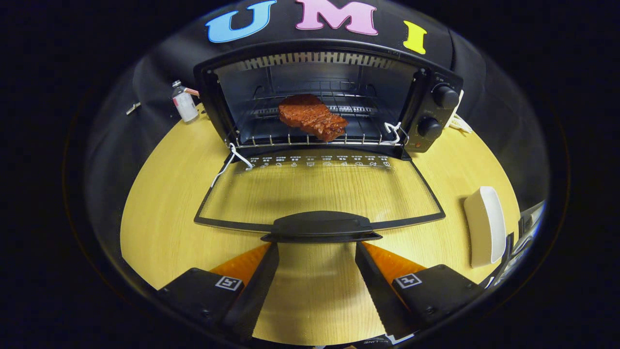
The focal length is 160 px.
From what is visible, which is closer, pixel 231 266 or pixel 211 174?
pixel 231 266

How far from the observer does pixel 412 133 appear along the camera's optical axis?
0.592 feet

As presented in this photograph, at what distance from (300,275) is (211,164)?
24.8 centimetres

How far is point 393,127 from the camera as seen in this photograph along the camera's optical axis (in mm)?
186

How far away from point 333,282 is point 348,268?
0.026 meters

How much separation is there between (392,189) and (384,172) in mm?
33

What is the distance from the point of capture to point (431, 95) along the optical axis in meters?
0.121

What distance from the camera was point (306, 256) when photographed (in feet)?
0.522

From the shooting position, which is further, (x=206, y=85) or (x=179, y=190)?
(x=179, y=190)

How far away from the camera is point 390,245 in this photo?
0.162m

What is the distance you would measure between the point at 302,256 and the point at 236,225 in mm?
90

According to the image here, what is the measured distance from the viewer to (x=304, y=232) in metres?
0.135

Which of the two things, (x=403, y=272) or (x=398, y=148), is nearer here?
(x=403, y=272)

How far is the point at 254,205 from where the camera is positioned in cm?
19.5

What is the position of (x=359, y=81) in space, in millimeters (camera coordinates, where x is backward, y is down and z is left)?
(-279, -257, -101)

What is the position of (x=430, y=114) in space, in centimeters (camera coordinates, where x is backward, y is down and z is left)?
(-14.6, -9.9, -15.0)

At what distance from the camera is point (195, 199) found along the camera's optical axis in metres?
0.200

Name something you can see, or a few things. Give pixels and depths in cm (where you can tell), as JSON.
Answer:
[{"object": "glass door", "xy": [317, 192]}, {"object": "table", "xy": [159, 218]}, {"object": "toaster oven", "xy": [329, 97], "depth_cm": 28.1}, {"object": "wire rack", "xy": [310, 142]}, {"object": "food", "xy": [312, 117]}, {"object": "white dish", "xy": [484, 225]}]
